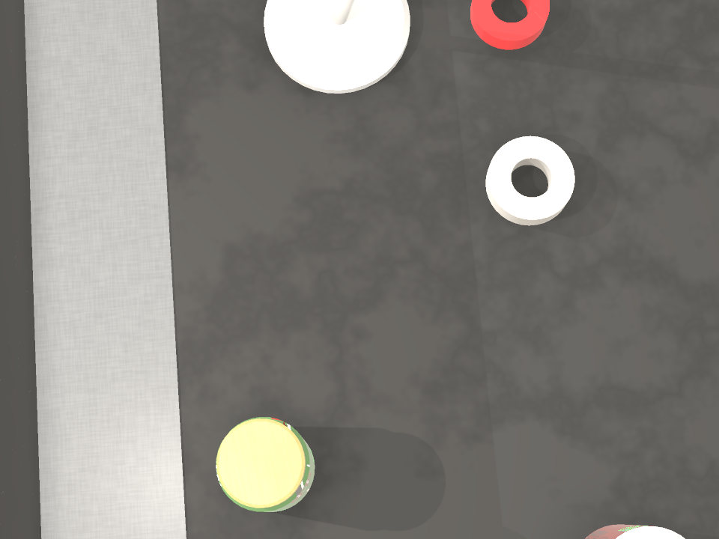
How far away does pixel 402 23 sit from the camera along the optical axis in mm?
976

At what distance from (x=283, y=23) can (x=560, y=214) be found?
0.271 metres

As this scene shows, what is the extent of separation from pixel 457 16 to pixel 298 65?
0.140m

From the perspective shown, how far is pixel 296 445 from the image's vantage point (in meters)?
0.815

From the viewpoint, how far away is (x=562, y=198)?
0.945 meters

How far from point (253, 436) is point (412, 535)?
0.172 m

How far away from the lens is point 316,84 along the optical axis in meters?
0.969

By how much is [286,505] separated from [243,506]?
0.102ft

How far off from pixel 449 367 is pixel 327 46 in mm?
275

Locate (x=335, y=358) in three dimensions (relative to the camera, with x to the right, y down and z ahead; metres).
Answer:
(-0.019, 0.070, 0.940)

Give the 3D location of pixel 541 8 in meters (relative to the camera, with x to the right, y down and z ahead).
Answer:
(0.147, -0.211, 0.977)

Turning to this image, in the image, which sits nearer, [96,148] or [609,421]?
[609,421]

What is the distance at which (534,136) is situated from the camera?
955 mm

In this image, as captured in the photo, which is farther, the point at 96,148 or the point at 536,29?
the point at 96,148

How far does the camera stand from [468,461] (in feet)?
3.033

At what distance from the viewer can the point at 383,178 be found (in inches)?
38.14

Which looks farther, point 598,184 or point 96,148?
point 96,148

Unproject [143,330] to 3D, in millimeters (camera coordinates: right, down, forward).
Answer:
(-309, 87, 1729)

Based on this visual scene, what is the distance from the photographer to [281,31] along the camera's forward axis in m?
0.975

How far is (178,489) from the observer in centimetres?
168.4

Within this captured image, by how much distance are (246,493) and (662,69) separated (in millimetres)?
484
